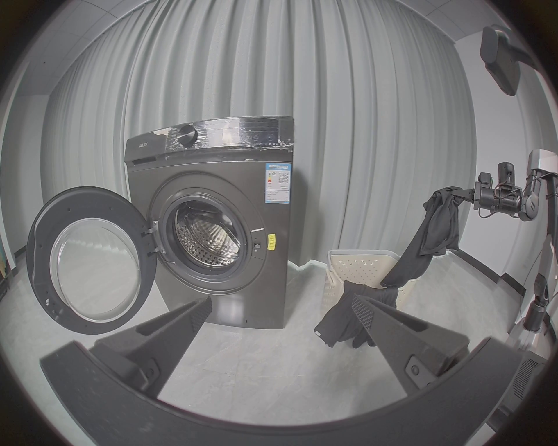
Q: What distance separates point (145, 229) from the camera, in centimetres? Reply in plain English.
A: Seen from the camera, point (145, 229) lies at a depth of 41 centimetres.
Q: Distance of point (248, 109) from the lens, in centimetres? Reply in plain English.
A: In this image, the depth of point (248, 109) is roughly 76 centimetres.
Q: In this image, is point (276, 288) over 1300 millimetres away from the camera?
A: No
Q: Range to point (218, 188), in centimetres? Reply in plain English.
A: In this image, the depth of point (218, 188) is roughly 42 centimetres.
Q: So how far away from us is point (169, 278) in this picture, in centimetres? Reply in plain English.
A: Point (169, 278) is at a depth of 53 centimetres.
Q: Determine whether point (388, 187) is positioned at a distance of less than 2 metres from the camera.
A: Yes
